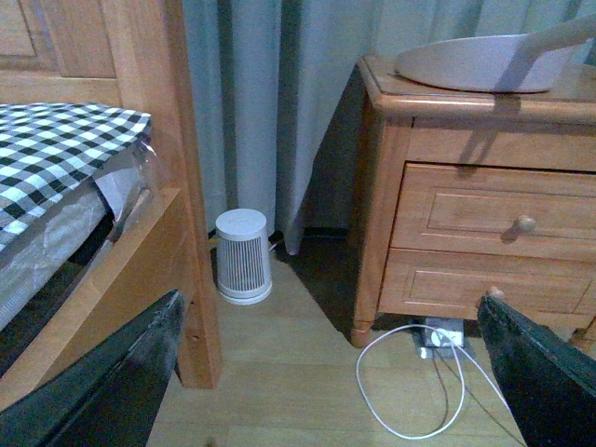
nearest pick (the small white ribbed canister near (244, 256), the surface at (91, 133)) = surface at (91, 133)
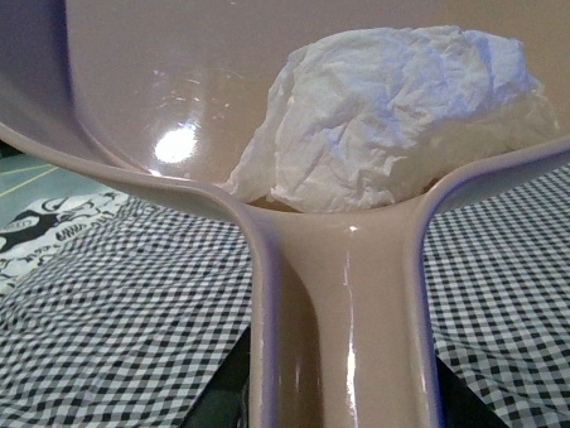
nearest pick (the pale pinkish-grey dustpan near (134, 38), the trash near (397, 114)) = trash
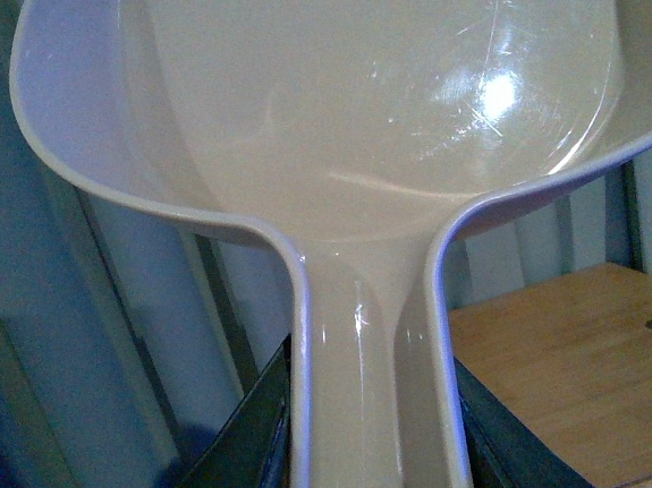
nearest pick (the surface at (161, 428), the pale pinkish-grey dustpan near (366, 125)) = pale pinkish-grey dustpan near (366, 125)
